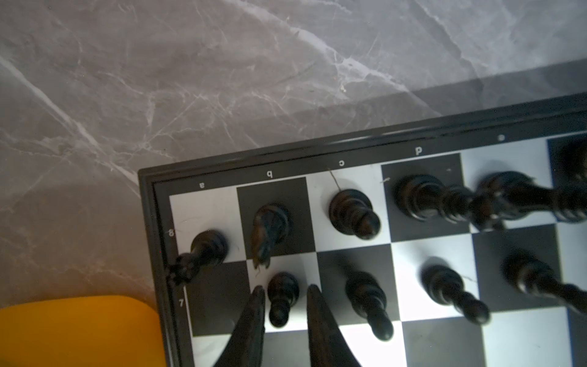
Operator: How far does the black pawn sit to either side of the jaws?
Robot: 0.1 centimeters left
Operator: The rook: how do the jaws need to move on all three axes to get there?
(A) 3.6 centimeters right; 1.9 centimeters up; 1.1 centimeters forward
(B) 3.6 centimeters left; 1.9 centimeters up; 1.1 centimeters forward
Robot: (B)
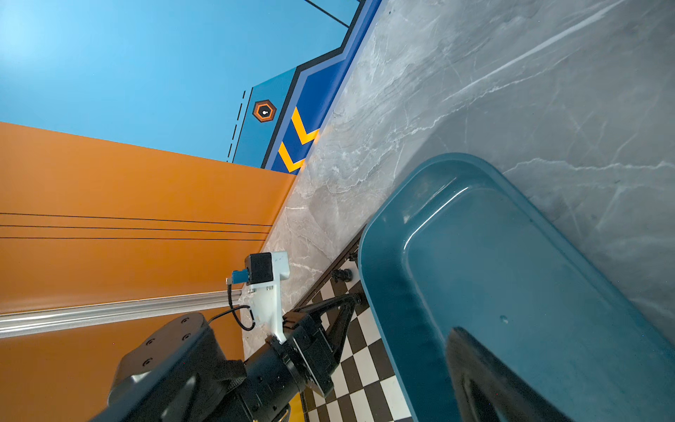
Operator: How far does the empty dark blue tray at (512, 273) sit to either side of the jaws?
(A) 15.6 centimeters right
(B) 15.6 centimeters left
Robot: (A)
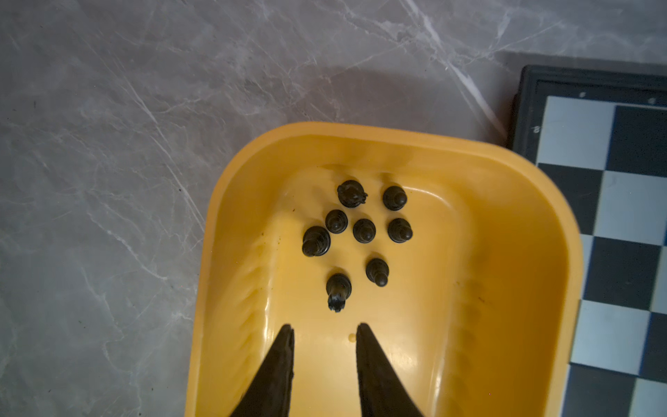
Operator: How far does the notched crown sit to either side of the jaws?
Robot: 1.0 centimeters right
